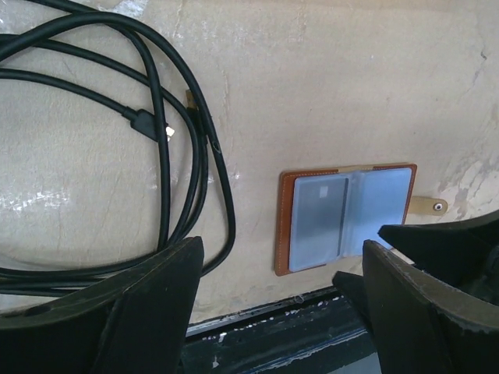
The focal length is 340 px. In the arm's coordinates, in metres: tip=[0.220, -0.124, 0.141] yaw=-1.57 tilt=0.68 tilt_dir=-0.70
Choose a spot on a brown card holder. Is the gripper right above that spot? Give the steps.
Brown card holder: at (290, 175)
Where the gripper would land: (209, 171)
Error right in the image ≈ 0.071 m
Error up in the image ≈ -0.013 m
Image right, in the arm's axes = (cos(yaw), sin(yaw)) = (cos(-1.57), sin(-1.57)) = (0.001, -1.000)
Image up, in the arm's axes = (-sin(yaw), cos(yaw)) = (1.000, 0.001)
Move = error right × image right + error up × image up = 0.071 × (0.001, -1.000) + (-0.013) × (1.000, 0.001) = (-0.013, -0.071) m
Goal = tip + move = (0.220, -0.124) + (-0.013, -0.071) = (0.207, -0.195) m
Length of the move = √((-0.013)² + (-0.071)²) = 0.072 m
Lined up (within 0.02 m)? 0.072 ≥ 0.02, so no
